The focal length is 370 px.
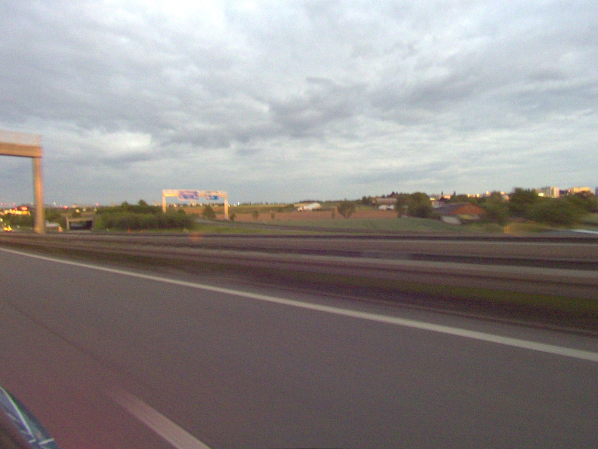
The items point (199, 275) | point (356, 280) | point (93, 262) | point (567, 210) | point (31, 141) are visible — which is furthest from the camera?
point (567, 210)

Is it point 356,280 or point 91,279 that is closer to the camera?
point 356,280

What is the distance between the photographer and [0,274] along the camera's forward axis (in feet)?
45.1

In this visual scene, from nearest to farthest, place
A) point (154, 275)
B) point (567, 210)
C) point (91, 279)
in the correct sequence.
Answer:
point (91, 279)
point (154, 275)
point (567, 210)

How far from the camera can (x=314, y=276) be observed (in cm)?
949

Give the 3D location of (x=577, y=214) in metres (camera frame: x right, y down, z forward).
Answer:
(58.45, -2.11, 76.23)

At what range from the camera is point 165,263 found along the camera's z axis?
48.6 feet

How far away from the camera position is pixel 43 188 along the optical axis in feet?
110

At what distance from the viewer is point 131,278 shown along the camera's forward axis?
12.0 m

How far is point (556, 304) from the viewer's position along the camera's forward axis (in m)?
5.76

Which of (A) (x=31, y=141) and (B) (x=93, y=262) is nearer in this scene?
(B) (x=93, y=262)

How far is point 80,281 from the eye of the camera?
11.5 meters

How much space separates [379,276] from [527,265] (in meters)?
3.62

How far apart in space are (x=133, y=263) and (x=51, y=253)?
13.9 metres

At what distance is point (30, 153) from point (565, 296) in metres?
38.9

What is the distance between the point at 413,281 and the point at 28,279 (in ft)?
39.0

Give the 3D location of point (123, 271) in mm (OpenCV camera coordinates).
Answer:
(-6626, 1714, 14359)

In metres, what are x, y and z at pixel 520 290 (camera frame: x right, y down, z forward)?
(3.31, 0.96, 5.46)

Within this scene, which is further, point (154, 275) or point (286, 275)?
point (154, 275)

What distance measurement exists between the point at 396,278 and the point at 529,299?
2190 millimetres

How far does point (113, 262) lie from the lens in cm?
1767

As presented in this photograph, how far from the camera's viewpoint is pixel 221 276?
38.6ft

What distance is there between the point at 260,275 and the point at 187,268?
4.50 m
